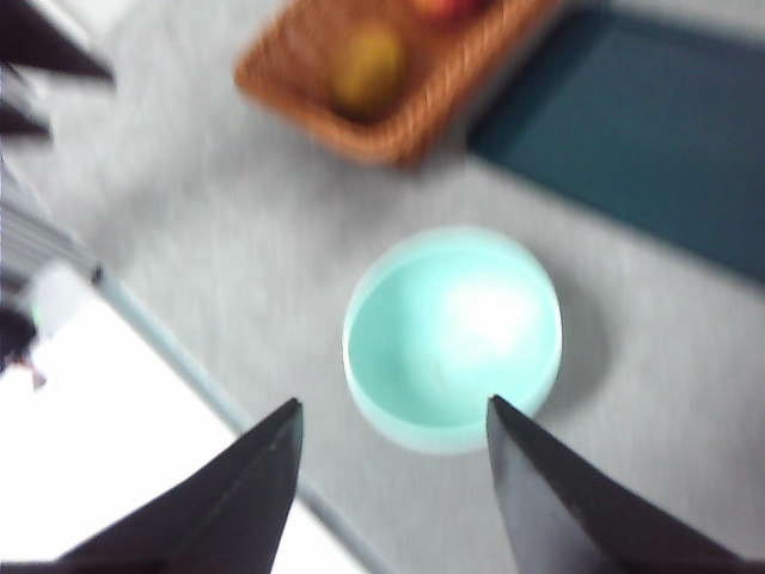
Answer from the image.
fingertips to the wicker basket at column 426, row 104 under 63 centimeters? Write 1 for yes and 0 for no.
1
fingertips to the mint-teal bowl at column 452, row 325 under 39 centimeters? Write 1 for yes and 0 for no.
1
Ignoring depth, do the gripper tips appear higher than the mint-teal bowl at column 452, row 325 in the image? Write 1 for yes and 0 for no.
0
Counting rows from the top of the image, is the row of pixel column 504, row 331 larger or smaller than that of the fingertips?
smaller
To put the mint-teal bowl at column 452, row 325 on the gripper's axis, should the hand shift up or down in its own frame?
down
